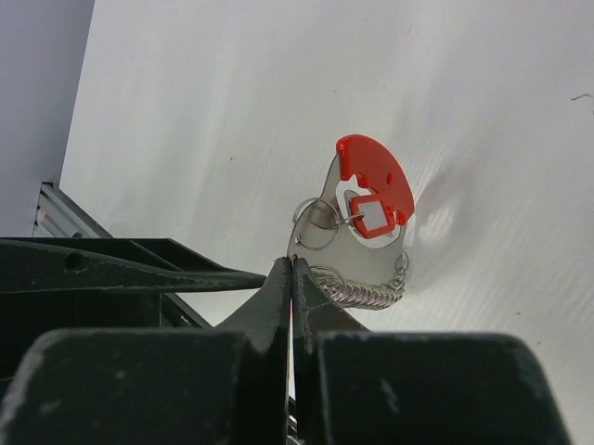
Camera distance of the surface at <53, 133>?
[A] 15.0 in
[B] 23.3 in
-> [B] 23.3 in
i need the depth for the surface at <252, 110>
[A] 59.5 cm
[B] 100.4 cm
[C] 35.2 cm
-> [C] 35.2 cm
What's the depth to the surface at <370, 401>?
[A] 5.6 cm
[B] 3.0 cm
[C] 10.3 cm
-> [B] 3.0 cm
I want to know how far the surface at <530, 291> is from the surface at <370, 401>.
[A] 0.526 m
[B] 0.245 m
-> [B] 0.245 m
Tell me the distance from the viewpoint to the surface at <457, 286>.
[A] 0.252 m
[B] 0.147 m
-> [A] 0.252 m
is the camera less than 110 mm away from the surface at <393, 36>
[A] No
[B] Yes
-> [A] No
